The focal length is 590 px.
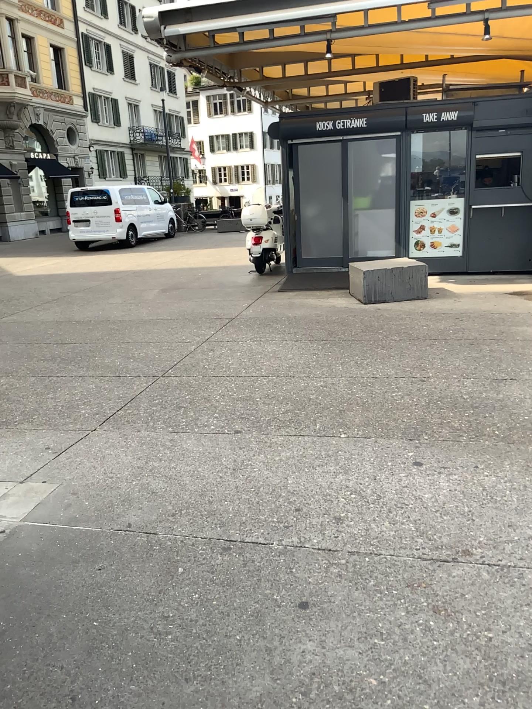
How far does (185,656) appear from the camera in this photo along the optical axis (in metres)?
1.88

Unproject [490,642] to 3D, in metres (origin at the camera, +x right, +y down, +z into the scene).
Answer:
(0.71, 0.93, 1.86)

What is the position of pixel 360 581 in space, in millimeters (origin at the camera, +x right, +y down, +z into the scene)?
(352, 867, 2176)

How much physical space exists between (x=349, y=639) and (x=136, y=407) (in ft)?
8.43

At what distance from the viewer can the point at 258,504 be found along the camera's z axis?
2754 mm

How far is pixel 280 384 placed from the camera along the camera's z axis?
172 inches

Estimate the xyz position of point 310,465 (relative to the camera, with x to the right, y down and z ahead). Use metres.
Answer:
(0.24, 0.63, 3.11)

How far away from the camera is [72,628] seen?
202 centimetres

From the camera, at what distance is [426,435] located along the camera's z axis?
132 inches

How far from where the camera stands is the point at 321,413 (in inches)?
150

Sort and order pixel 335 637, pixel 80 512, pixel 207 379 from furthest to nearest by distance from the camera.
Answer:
pixel 207 379, pixel 80 512, pixel 335 637

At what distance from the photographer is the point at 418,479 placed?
9.43 feet

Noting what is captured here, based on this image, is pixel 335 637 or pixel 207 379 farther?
pixel 207 379

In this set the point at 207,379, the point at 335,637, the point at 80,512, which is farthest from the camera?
the point at 207,379

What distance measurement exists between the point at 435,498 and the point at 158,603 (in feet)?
4.31

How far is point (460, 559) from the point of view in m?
2.26

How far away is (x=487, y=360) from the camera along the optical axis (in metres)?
4.59

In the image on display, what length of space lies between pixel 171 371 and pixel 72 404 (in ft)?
2.91

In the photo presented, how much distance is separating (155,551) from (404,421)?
178cm

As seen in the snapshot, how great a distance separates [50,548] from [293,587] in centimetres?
106

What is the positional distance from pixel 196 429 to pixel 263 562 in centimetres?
146
